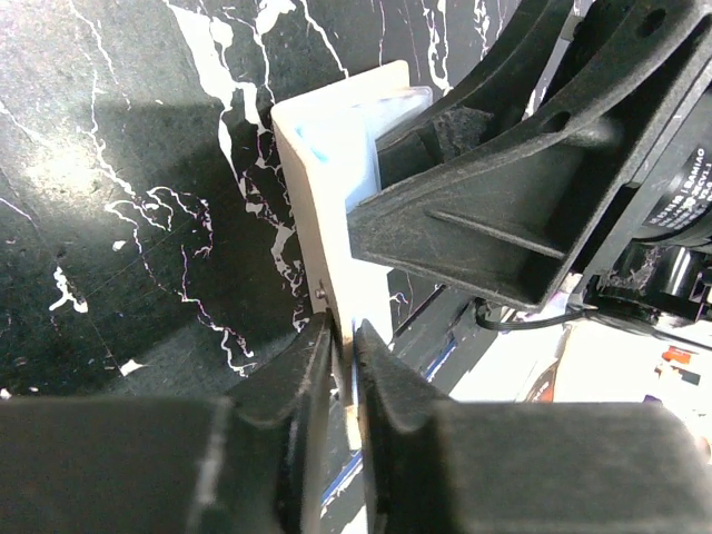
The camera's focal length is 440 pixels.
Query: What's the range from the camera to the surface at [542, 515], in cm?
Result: Close to 2.9 cm.
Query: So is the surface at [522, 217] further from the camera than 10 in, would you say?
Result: Nope.
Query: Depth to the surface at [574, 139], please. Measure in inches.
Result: Close to 5.3 in.
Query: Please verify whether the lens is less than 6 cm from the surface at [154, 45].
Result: Nope.
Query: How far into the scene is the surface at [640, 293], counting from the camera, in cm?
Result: The camera is 33.7 cm from the surface at [640, 293].
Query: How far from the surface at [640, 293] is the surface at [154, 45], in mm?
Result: It comes to 365 mm.
